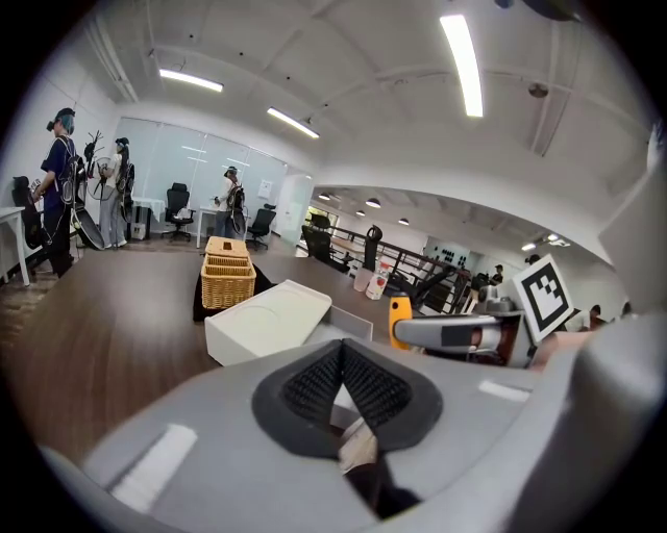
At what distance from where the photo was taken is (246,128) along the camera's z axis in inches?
99.92

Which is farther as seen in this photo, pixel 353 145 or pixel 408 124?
pixel 353 145

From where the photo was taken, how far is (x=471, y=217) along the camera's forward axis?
2642 millimetres

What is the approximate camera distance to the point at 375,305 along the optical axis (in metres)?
0.620

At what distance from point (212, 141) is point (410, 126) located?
3976 mm

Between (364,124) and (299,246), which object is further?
(299,246)

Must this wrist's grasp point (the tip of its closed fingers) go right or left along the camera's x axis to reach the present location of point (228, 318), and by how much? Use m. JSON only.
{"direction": "left", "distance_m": 0.182}

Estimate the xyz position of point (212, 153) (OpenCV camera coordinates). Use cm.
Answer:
(-258.7, -229.5, 232.5)

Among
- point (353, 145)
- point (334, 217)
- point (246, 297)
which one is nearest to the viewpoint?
point (246, 297)

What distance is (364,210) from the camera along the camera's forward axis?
4.377 metres

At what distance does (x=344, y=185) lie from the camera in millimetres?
3626

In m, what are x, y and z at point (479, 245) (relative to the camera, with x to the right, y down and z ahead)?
(3.056, -0.407, 2.672)

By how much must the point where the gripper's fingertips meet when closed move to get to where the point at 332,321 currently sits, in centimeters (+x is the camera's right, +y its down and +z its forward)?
(-1.9, 9.5, 28.4)

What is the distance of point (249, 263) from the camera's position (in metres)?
0.409

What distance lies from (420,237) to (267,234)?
12.261 feet

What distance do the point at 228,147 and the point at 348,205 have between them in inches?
138.01

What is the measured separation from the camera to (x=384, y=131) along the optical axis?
8.794 ft

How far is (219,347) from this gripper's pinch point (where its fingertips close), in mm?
208

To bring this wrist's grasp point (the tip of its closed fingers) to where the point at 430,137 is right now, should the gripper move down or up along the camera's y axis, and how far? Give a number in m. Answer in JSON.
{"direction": "up", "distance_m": 2.302}

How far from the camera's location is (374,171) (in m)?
3.020

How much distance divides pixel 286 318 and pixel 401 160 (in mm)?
3391

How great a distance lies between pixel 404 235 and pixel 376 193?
4.412ft

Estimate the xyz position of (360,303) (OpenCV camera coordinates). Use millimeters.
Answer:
(89, 154, 597)

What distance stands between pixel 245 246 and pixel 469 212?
12.386 feet

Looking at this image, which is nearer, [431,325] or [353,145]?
[431,325]

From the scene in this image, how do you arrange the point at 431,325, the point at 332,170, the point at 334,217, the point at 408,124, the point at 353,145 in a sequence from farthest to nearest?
the point at 334,217, the point at 332,170, the point at 353,145, the point at 408,124, the point at 431,325

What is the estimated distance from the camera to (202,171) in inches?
92.25
